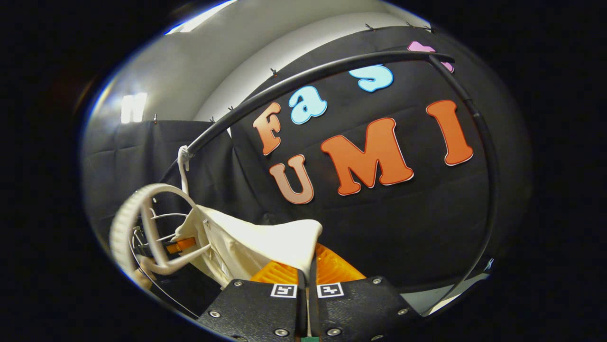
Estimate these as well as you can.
1. Need depth of the rail seen at <303, 75> from the camera. In m, please.
~0.111 metres
2. In this picture, how far from the camera is the spot at pixel <197, 126>, in m?
~1.015 metres
3. depth check: the spot at pixel <347, 237> beyond the spot at pixel <312, 241>?
yep
4. How far is it from the spot at pixel <347, 237> over to the rail seen at <303, 75>, in m?
~0.833 metres
5. quick q: the spot at pixel <370, 80> under 0.41 metres from the cam?
nope
6. How far away does the spot at pixel <282, 264> sit from the point where this was shot, in m?
~0.101 metres
7. Can you see whether the spot at pixel <365, 272> or the spot at pixel <255, 184> is farther from the camera?
the spot at pixel <255, 184>
